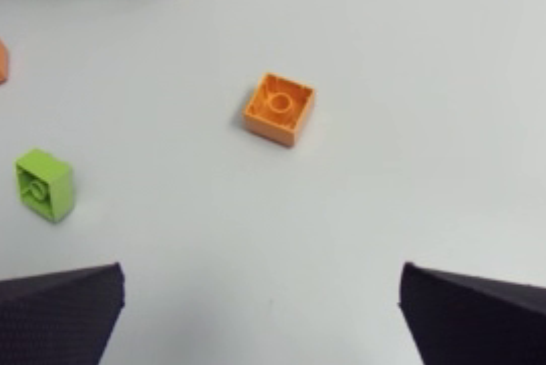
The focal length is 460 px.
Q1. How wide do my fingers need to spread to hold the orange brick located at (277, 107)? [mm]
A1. About 35 mm, judging by the image.

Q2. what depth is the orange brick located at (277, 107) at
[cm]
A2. I'd say 27.3 cm.

